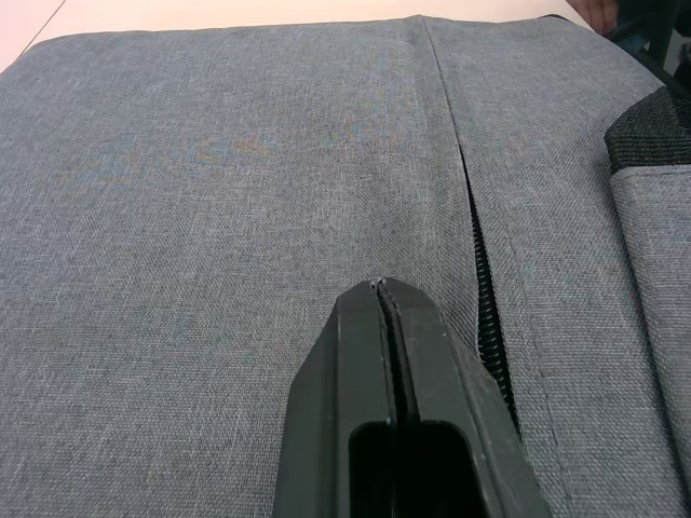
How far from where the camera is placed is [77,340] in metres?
0.099

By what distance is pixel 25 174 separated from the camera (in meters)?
0.136

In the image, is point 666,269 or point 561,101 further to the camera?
point 561,101

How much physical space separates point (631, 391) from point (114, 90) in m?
0.193

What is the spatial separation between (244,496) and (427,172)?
0.294ft

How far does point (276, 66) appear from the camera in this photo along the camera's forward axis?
168 mm

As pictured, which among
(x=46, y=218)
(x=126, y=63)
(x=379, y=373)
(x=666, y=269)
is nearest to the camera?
(x=379, y=373)

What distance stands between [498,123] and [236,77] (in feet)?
0.327

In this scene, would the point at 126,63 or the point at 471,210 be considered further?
the point at 126,63

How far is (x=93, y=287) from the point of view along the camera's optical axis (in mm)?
107

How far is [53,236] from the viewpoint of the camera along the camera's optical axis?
118mm

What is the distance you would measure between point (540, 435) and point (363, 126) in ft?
0.332

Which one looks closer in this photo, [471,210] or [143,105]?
[471,210]

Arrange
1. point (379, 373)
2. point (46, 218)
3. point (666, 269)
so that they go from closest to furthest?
point (379, 373) < point (666, 269) < point (46, 218)

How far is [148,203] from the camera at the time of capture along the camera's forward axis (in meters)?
0.123

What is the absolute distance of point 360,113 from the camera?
14.3cm

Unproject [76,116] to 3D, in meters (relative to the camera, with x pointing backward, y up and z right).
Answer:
(-0.156, 0.052, -0.100)

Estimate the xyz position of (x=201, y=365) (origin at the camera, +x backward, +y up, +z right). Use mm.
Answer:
(-91, -23, -31)

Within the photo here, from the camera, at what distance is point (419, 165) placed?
0.398 feet

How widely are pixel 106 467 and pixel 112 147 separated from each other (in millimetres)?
103

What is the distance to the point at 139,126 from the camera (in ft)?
0.487

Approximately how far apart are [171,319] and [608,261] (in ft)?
0.332

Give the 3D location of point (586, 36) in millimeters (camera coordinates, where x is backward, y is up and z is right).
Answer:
(-178, 94, 102)
